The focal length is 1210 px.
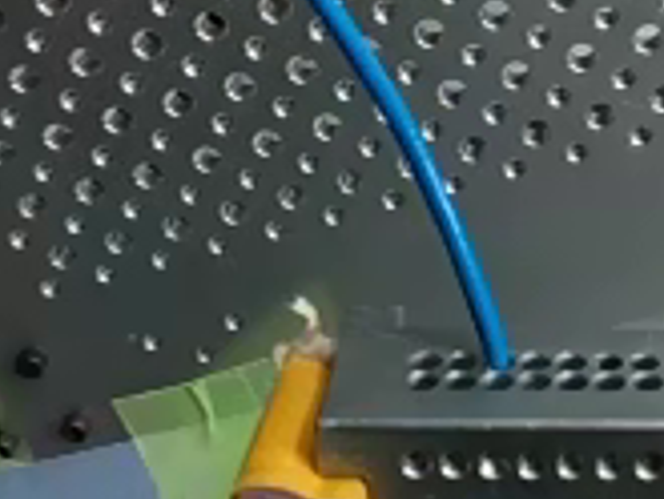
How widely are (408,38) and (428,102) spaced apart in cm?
2.1

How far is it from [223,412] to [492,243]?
4.75 inches

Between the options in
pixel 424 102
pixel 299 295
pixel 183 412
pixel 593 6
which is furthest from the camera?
pixel 183 412

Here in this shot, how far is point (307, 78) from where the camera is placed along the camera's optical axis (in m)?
0.364

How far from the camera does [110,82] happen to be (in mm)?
373

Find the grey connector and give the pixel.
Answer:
(537, 416)

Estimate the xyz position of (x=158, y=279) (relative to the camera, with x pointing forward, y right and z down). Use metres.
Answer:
(0.412, -0.056, 0.010)

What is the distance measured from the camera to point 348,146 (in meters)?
0.373

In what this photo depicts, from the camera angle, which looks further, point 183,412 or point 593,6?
point 183,412

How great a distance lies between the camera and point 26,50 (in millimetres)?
372

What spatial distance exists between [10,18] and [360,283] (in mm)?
132

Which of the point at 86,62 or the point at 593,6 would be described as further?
the point at 86,62

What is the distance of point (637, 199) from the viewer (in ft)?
1.207

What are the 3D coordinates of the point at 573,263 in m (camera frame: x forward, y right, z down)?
(0.385, 0.077, 0.005)

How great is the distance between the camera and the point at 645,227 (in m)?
0.373

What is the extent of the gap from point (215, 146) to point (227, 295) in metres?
0.057

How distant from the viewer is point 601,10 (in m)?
0.339

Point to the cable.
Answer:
[336,18]

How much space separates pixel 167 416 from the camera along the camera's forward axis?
0.447 meters
